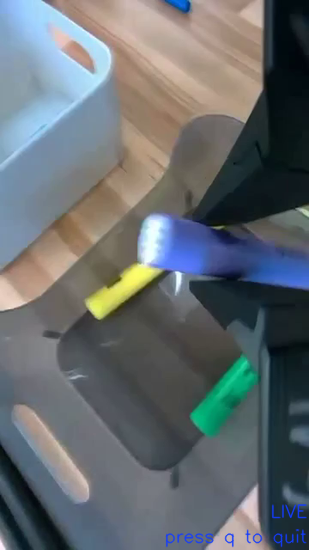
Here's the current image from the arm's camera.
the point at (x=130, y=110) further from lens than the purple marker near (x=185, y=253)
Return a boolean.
true
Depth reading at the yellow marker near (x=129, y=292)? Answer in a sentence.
The estimated depth of the yellow marker near (x=129, y=292) from the camera is 19.7 centimeters.
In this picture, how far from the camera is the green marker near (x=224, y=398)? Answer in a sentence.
The estimated depth of the green marker near (x=224, y=398) from the camera is 17.0 centimeters.
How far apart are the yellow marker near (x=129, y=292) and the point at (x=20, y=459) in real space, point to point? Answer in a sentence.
The direct distance between the yellow marker near (x=129, y=292) and the point at (x=20, y=459) works out to 13.5 centimeters.
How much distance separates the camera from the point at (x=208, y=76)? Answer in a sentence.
The camera is separated from the point at (x=208, y=76) by 26.3 centimeters.
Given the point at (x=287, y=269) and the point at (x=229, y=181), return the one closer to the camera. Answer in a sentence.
Of the point at (x=287, y=269) and the point at (x=229, y=181), the one in front from the camera's view is the point at (x=229, y=181).
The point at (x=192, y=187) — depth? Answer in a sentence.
The distance from the camera to the point at (x=192, y=187) comes out to 23.3 centimeters.
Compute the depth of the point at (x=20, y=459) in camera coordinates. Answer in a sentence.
In this image, the depth of the point at (x=20, y=459) is roughly 18.7 centimeters.
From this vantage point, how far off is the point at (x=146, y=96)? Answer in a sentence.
Looking through the camera, the point at (x=146, y=96) is about 26.4 centimeters away.
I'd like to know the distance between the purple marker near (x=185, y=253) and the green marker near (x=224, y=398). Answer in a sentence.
Taking depth into account, the purple marker near (x=185, y=253) and the green marker near (x=224, y=398) are 12.0 centimeters apart.
